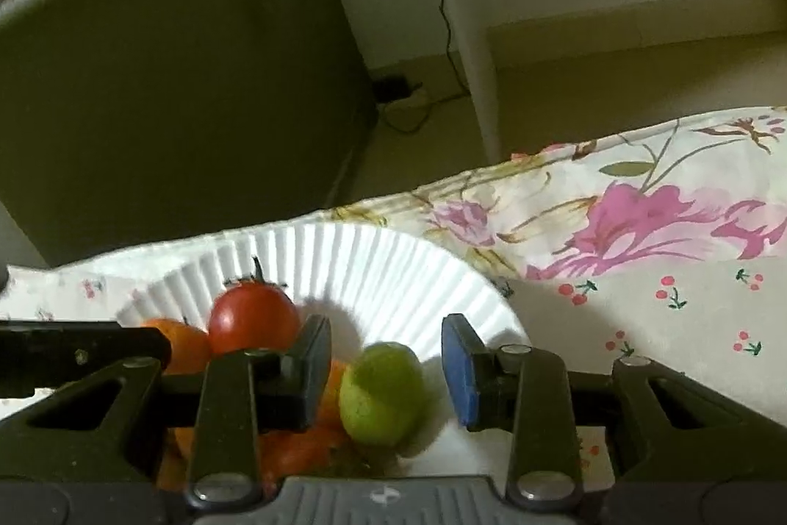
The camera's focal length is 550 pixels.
<question>So the gripper opens to 5 cm. Is the green fruit at pixel (x=381, y=395) too wide for it?</question>
<answer>No</answer>
<question>Given the tomato at pixel (x=254, y=312), is the white paper plate at pixel (x=381, y=285) left or right of it in the image?</question>
<answer>Right</answer>
<question>Which side of the tomato at pixel (x=254, y=312) is the green fruit at pixel (x=381, y=395) on in the image, left or right?</question>
<answer>Right</answer>
<question>Compared to the white paper plate at pixel (x=381, y=285), which way vertically is the green fruit at pixel (x=381, y=395) in the image, down or up?</question>
<answer>Down</answer>
<question>To reach the tomato at pixel (x=254, y=312), which vertical direction in the picture must the green fruit at pixel (x=381, y=395) travel?</question>
<answer>Up</answer>
